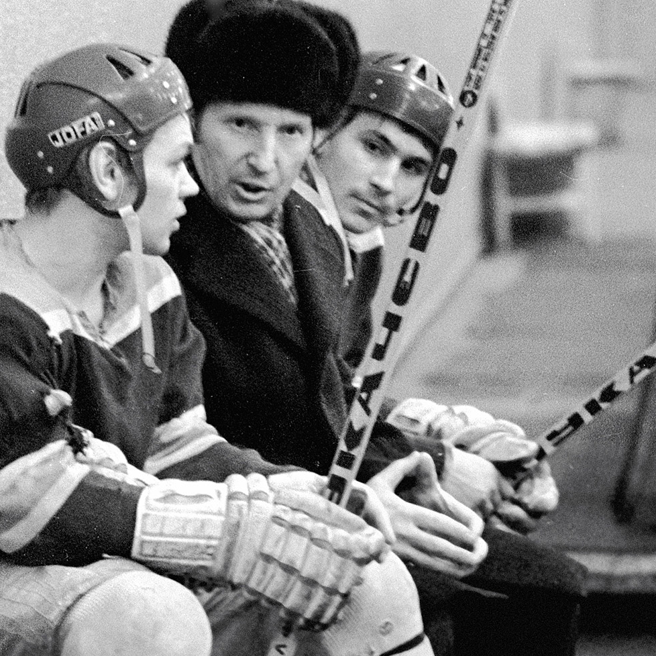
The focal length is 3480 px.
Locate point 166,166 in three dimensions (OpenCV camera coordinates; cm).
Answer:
(-21, -21, 453)

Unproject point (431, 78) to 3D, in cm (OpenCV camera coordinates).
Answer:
(17, -41, 576)

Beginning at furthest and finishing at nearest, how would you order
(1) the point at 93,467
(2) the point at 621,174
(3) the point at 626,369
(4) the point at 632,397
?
(2) the point at 621,174
(4) the point at 632,397
(3) the point at 626,369
(1) the point at 93,467

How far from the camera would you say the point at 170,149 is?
453 cm

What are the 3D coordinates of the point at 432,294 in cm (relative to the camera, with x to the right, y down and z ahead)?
(43, -14, 1425)

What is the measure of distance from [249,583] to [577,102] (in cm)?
2281

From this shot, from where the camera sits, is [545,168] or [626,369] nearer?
[626,369]

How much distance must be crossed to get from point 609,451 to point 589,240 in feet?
33.0

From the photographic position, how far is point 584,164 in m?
24.1

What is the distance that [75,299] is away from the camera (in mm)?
4517

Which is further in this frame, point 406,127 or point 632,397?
point 632,397

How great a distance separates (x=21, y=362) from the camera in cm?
413

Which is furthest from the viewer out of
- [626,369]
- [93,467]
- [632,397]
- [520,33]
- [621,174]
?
[621,174]

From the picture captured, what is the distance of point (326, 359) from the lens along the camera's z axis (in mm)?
5316

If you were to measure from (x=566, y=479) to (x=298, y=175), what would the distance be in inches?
229

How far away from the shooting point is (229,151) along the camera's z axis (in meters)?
5.13

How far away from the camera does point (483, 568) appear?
5651mm

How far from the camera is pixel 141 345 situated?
464 centimetres

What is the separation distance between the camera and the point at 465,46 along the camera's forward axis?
43.7 ft

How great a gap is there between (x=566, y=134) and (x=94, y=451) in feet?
60.9

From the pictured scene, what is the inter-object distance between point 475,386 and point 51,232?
919 cm

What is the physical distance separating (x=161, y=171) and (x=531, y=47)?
16.6 m

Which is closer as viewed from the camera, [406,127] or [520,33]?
[406,127]
